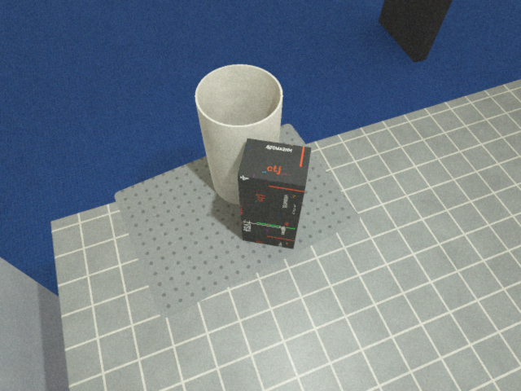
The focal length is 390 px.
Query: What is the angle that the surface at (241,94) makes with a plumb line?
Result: 0 degrees
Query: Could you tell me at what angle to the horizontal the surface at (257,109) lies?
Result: 89 degrees
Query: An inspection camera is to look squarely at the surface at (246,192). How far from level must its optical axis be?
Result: 0 degrees
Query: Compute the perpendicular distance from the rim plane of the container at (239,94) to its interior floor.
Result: 21.9 cm
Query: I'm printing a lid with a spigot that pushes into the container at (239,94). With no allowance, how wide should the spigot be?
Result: 12.5 cm
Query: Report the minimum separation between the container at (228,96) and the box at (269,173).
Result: 0.6 cm
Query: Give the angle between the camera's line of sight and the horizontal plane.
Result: 59 degrees
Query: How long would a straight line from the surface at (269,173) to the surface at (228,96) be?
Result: 20.7 cm
